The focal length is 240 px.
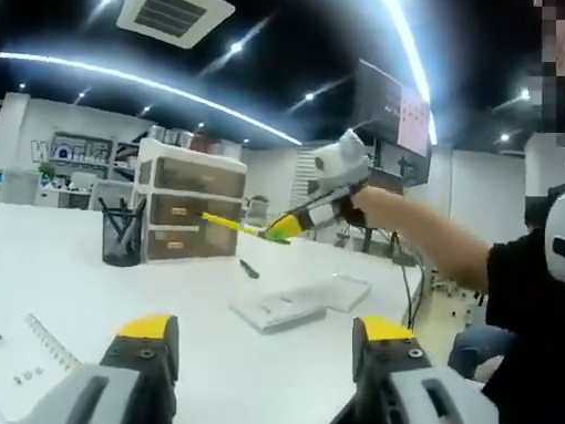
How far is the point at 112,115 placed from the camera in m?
3.86

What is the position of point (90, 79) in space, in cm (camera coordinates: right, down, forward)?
(-339.1, -239.3, 258.7)

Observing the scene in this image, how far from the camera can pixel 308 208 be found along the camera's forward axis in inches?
12.48

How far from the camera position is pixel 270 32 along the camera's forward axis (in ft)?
6.94

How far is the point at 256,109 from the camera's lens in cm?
424.4

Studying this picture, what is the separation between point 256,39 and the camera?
2243 mm

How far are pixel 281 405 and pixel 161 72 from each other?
4.05 m

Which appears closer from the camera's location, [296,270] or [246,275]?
[246,275]

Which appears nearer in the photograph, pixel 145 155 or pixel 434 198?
pixel 145 155

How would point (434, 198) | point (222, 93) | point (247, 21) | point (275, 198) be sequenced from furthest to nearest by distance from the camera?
point (275, 198)
point (434, 198)
point (222, 93)
point (247, 21)

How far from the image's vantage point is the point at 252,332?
238 mm

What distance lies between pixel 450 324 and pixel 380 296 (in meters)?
2.11

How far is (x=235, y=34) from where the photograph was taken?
2.15 metres

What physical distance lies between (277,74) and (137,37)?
2.10 m

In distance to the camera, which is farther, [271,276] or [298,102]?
[298,102]

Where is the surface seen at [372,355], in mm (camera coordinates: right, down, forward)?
(36, 55, 73)

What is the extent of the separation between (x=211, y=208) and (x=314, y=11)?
2422 millimetres

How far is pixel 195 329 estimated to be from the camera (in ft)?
0.72

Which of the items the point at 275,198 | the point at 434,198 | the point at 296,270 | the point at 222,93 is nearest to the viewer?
the point at 296,270

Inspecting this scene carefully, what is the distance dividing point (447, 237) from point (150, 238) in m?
0.51

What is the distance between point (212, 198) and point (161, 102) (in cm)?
470.0

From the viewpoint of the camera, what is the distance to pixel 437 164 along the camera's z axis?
3.97 metres

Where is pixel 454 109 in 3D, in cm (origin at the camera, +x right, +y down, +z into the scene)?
(279.6, -160.9, 271.4)
